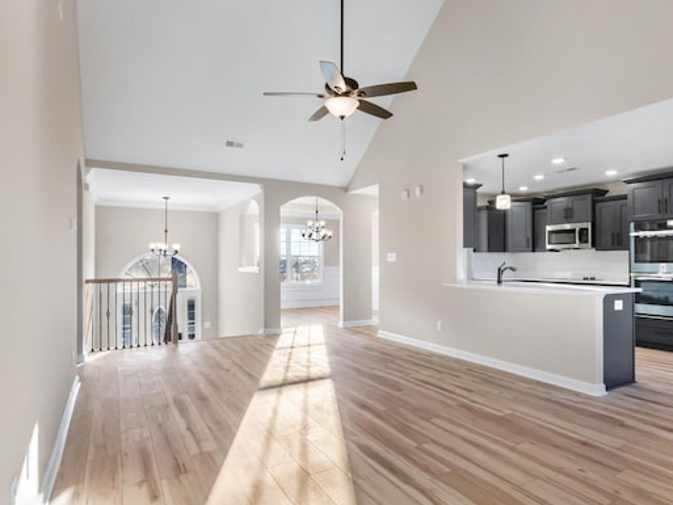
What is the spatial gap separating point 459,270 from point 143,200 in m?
7.82

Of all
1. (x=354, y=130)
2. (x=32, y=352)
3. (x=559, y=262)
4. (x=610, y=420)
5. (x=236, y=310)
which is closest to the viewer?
(x=32, y=352)

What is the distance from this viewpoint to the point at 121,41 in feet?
14.3

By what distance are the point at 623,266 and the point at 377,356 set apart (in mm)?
4723

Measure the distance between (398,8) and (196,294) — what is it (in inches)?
342

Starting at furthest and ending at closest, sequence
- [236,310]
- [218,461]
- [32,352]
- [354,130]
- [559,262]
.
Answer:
[236,310]
[559,262]
[354,130]
[218,461]
[32,352]

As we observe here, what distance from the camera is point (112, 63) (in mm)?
4558

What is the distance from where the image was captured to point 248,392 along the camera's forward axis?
3.99 meters

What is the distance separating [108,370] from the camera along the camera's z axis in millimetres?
4877

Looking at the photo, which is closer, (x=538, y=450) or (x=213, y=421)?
(x=538, y=450)

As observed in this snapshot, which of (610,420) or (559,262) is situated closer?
(610,420)

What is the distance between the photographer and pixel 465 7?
4.80 meters

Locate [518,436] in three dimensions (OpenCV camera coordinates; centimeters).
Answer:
(135, 136, 288)

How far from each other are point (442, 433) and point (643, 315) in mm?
4748

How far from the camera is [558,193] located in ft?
23.8

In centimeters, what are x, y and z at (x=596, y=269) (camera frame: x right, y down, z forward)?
(473, 31, 702)

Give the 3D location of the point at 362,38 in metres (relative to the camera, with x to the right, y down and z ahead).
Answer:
(0.35, -2.75, 5.09)

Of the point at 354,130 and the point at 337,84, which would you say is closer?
the point at 337,84

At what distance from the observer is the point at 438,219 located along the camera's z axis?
5.52 meters

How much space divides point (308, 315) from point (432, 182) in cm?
513

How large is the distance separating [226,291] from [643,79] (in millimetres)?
9361

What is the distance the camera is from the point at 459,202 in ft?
17.3

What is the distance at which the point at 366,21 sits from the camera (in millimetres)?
4921
